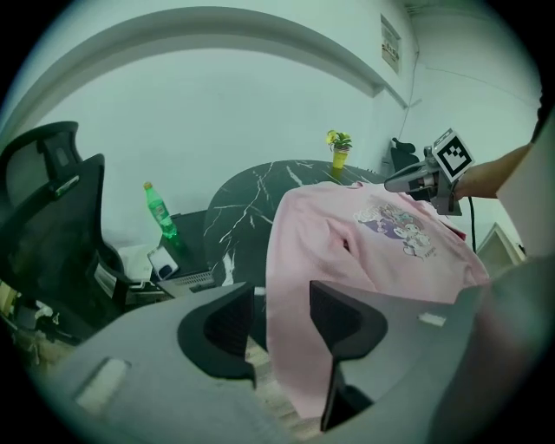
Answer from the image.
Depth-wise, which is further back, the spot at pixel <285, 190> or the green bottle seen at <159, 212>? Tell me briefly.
It's the green bottle seen at <159, 212>.

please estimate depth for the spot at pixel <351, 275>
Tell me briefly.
The camera is 5.2 in from the spot at pixel <351, 275>.

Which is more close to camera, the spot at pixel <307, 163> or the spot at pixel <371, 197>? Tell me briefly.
Pretty sure it's the spot at pixel <371, 197>.

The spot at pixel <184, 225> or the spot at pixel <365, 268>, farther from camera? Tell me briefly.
The spot at pixel <184, 225> is more distant.

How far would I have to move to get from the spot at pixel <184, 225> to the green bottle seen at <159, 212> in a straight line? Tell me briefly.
Somewhere around 6.4 in.

